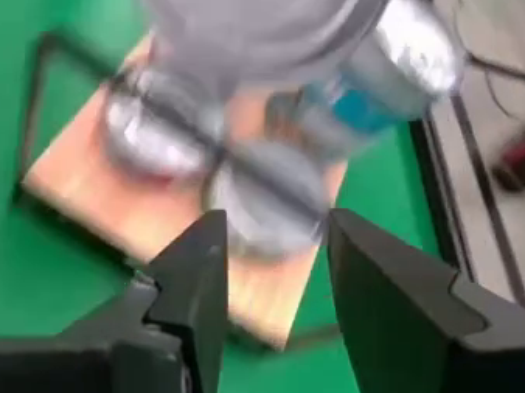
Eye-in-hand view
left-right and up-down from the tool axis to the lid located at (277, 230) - 2.3 centimeters right; 10.5 centimeters down
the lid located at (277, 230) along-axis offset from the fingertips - 18.9 centimeters
